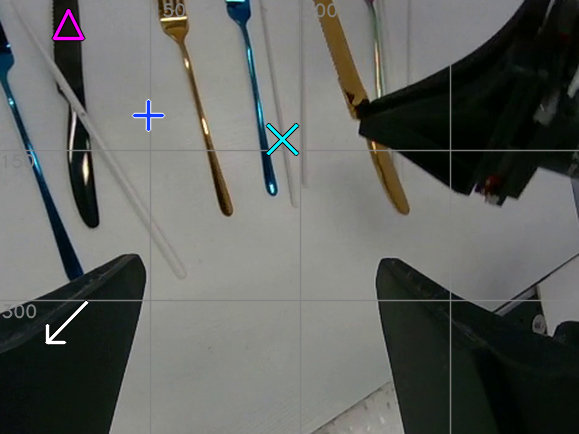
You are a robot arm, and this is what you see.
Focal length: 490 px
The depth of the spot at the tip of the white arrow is 9 cm.
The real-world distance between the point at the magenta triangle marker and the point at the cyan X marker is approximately 20 cm.
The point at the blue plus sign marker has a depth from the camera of 38 cm.
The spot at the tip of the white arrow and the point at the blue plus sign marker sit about 32 cm from each other.
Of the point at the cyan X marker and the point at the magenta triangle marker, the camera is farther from the point at the cyan X marker.
